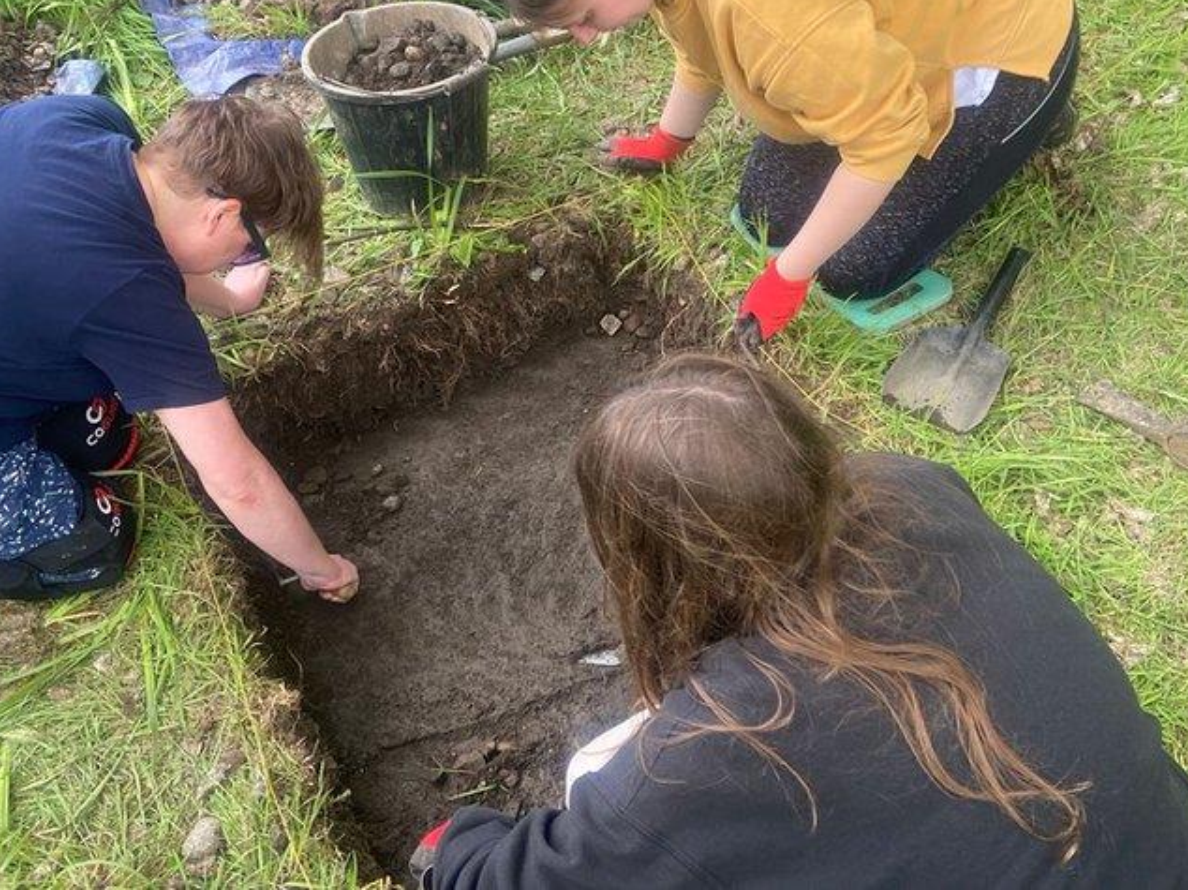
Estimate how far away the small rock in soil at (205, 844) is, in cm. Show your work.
Opposite edges: (216, 818), (189, 869)
Physical size ≈ 10.3 cm
Apparent size = √((216 - 189)² + (869 - 818)²) = 58 px
Focal length ≈ 1020 px
Depth = focal length · physical size / apparent size = 1020 · 10.3 / 58 = 181.1 cm
